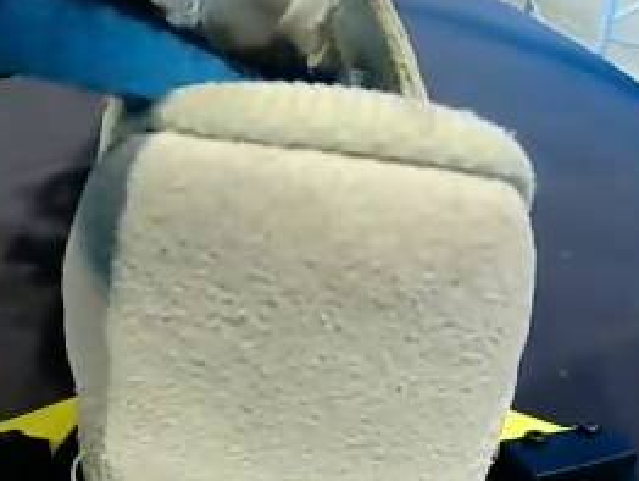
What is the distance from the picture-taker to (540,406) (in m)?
0.16

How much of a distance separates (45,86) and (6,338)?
24.9 cm

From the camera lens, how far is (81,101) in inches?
12.38

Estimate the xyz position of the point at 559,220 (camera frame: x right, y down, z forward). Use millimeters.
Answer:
(125, -8, 247)

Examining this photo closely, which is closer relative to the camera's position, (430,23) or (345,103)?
(345,103)

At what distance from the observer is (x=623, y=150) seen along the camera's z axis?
33.4cm

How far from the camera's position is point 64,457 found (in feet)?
0.23

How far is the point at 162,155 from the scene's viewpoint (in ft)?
0.17

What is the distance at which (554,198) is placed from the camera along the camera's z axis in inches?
10.41

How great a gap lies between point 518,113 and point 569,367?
0.804 ft

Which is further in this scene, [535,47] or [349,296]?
[535,47]

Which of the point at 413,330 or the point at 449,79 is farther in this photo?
the point at 449,79

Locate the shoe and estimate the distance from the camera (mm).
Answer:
(296, 340), 50 mm

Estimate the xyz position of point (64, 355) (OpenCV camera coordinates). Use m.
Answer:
(-0.084, 0.040, 0.154)

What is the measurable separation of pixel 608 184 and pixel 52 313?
30.8 cm

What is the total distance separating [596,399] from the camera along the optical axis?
0.520 feet

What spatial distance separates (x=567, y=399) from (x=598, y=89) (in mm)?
402

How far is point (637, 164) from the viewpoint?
31.6 cm
